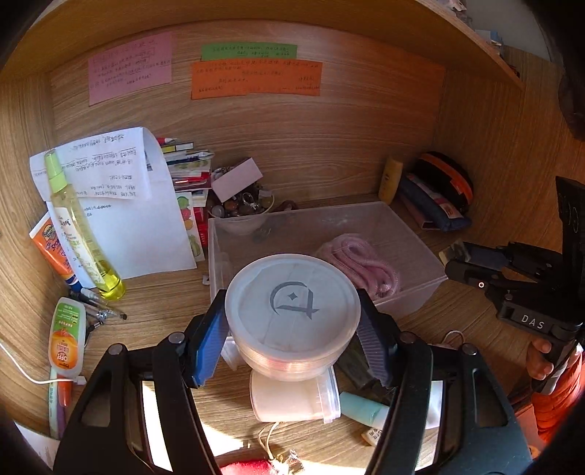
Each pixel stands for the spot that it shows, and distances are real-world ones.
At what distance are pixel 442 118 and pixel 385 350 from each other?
1.823 feet

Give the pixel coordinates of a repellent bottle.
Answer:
(68,336)

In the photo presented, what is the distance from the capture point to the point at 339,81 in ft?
1.04

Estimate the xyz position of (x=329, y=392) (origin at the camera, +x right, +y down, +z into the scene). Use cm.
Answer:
(2.6, 11.3, 13.3)

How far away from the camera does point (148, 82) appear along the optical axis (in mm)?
220

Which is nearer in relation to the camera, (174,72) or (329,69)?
(174,72)

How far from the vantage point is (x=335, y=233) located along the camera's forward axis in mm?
334

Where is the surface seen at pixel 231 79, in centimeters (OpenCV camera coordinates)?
(-9.2, -23.6, 26.9)

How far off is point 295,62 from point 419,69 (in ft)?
0.93

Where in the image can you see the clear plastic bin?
(421, 289)

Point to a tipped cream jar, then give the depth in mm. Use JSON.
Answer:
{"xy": [293, 398], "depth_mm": 136}

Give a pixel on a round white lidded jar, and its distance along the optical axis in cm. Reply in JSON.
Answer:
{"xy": [293, 311], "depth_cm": 9.6}

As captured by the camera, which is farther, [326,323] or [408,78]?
[408,78]

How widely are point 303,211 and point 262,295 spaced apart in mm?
202

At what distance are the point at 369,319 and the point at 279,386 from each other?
106 millimetres

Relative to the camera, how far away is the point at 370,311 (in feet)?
0.30

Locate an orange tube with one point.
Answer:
(51, 245)

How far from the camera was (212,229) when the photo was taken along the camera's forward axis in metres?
0.25

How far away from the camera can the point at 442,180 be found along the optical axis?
38.0cm

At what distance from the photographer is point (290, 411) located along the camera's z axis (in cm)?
13.2

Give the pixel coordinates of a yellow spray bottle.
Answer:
(80, 227)

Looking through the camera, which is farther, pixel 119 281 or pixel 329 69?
pixel 329 69

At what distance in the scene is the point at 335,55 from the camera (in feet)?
0.93
